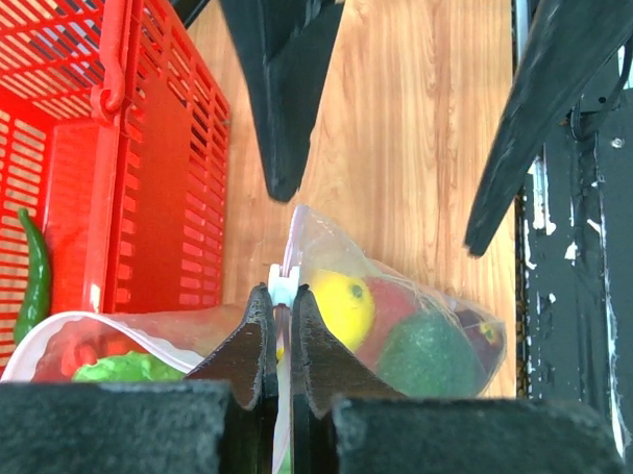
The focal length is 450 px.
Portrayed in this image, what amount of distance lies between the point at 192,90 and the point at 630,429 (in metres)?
0.46

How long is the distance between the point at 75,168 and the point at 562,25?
0.58 meters

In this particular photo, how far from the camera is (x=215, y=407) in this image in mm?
33

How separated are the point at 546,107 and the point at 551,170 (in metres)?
0.37

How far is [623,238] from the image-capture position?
0.40 metres

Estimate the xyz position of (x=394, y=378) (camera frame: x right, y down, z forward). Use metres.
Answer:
(0.040, 0.073, 0.232)

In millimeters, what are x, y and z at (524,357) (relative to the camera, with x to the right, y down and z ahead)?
(186, 109, 412)

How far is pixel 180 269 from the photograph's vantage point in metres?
0.37

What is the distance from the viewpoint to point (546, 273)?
1.352 feet

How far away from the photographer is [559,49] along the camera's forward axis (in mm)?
90

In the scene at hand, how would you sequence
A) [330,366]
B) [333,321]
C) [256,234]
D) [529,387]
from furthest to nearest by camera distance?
[256,234], [529,387], [333,321], [330,366]

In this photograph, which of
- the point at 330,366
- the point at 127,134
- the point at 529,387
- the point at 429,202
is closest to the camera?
the point at 330,366

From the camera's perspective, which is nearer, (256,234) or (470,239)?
(470,239)

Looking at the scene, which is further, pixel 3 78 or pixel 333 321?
pixel 3 78

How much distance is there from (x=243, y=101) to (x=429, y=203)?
239 millimetres

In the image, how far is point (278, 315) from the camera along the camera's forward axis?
116mm

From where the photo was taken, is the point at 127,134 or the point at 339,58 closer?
the point at 127,134

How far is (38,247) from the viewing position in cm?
50.8

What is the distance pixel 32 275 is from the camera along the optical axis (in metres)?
0.51

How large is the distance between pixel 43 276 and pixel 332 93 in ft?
1.30

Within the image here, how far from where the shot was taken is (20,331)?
0.49 meters

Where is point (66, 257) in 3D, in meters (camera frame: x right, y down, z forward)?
(-0.305, 0.025, 0.528)

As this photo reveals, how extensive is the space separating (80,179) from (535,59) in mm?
563
